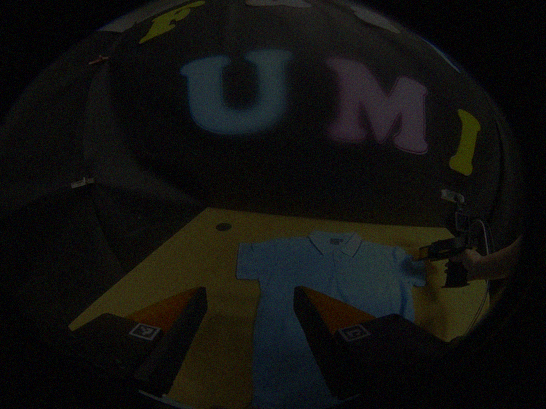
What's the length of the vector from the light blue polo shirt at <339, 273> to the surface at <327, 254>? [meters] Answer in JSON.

{"answer_m": 0.071}

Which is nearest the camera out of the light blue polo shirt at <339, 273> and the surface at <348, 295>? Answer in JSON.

{"answer": "surface at <348, 295>"}

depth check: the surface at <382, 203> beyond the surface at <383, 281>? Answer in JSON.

{"answer": true}

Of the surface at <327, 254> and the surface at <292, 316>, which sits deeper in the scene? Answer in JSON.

{"answer": "surface at <327, 254>"}

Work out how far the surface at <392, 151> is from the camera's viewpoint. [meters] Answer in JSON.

{"answer_m": 0.437}

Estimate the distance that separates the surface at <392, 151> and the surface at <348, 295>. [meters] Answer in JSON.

{"answer_m": 0.454}

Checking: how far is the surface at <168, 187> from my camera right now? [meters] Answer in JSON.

{"answer_m": 0.608}

